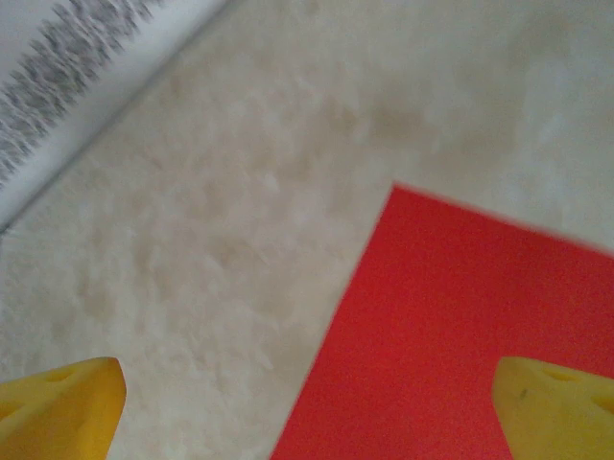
The distance separating the surface at [149, 367] and the surface at [367, 432] is roughly 22 centimetres.
The distance separating the surface at [141, 440] and the surface at [444, 427] is roughly 27 centimetres.
The distance separating the surface at [119, 196] and the surface at [270, 246] is roughly 26 centimetres.
Comparing the surface at [270, 246] with the surface at [153, 168], the object at greater depth is the surface at [153, 168].
